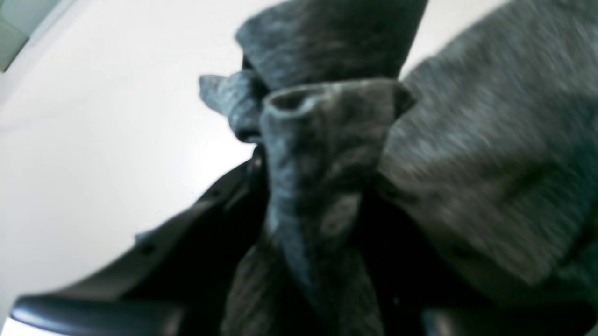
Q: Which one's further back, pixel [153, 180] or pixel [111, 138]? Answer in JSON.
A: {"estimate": "pixel [111, 138]"}
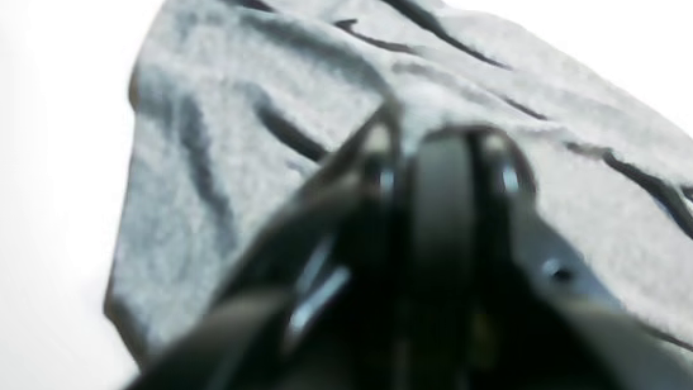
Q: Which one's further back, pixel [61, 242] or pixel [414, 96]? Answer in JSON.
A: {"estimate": "pixel [414, 96]"}
